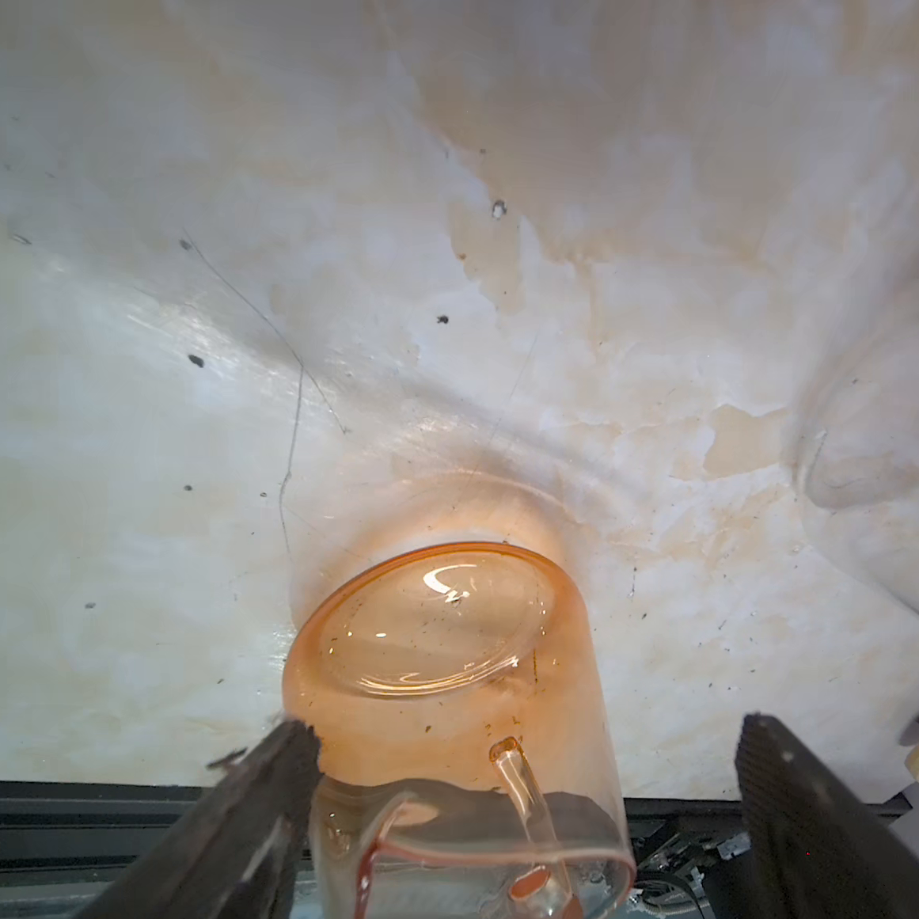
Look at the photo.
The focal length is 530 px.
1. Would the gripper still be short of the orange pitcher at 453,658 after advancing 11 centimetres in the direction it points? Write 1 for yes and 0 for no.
0
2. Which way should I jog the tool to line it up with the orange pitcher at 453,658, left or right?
left
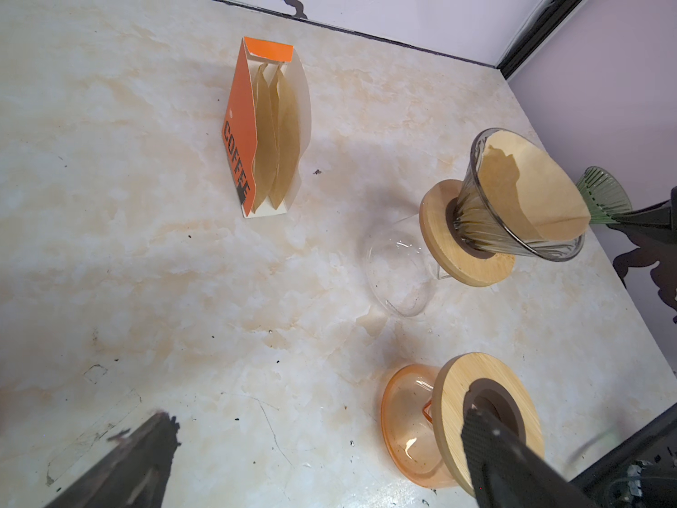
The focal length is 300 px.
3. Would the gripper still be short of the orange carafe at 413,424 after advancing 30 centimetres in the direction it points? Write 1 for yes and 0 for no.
0
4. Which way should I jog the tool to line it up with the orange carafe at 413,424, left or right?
right
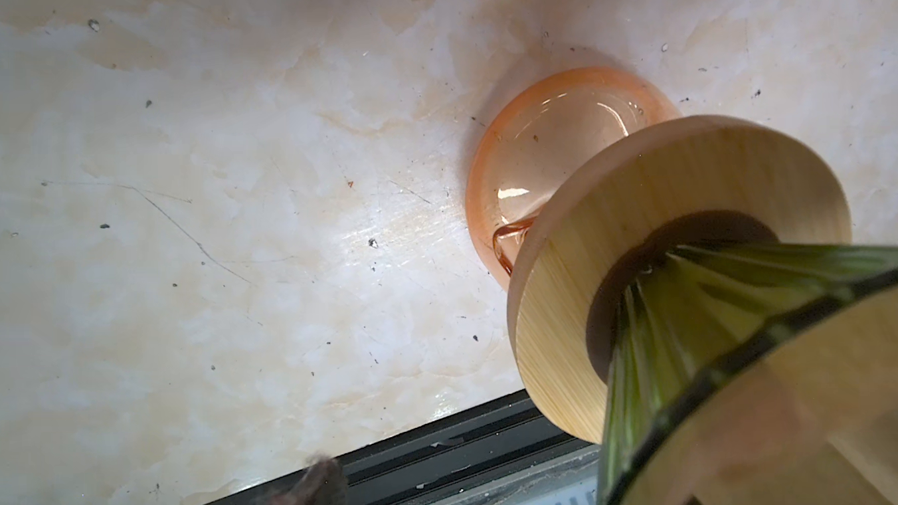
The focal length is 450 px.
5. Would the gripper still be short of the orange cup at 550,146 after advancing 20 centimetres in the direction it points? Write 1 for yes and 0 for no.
0
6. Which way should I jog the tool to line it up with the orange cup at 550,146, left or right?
right
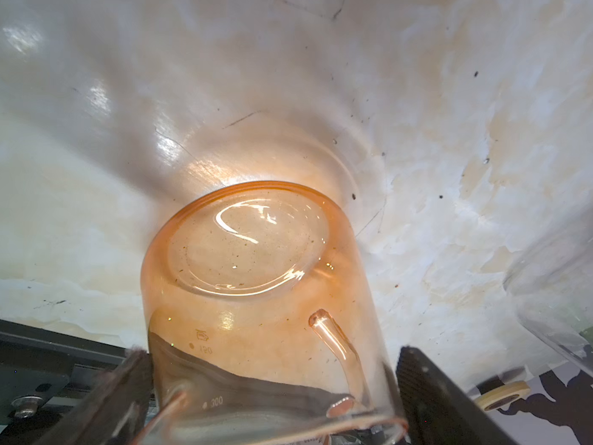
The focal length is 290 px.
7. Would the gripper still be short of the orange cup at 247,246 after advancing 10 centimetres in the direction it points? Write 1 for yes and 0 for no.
0
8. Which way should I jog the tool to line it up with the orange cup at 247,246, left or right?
left
